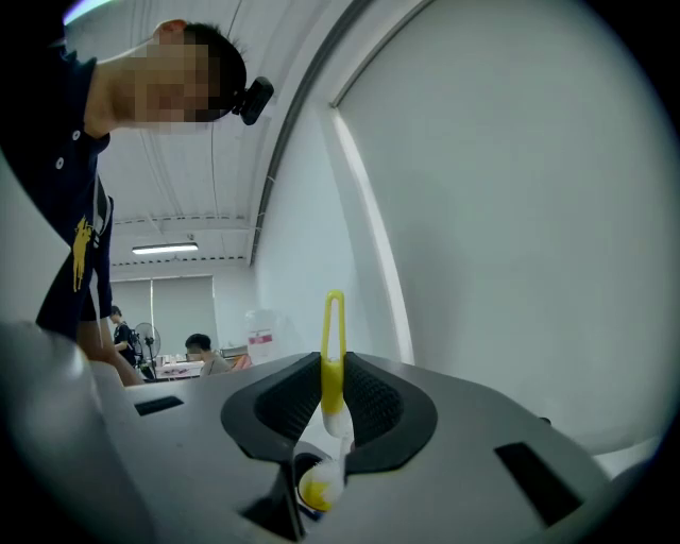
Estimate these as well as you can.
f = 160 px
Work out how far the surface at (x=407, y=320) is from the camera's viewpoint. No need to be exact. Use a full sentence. The depth of the surface at (x=407, y=320) is 53 cm.
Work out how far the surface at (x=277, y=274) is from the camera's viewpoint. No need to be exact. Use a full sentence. The depth of the surface at (x=277, y=274) is 142 cm.
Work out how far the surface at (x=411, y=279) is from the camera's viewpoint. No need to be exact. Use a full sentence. The depth of the surface at (x=411, y=279) is 52 cm.
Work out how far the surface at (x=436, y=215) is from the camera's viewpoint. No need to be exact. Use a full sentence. The depth of the surface at (x=436, y=215) is 43 cm.
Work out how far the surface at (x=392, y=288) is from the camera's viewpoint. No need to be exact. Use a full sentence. The depth of the surface at (x=392, y=288) is 57 cm.
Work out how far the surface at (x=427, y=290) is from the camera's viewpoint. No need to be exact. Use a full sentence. The depth of the surface at (x=427, y=290) is 47 cm.
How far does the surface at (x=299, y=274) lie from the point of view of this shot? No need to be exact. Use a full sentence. Measured from the camera, the surface at (x=299, y=274) is 95 cm away.
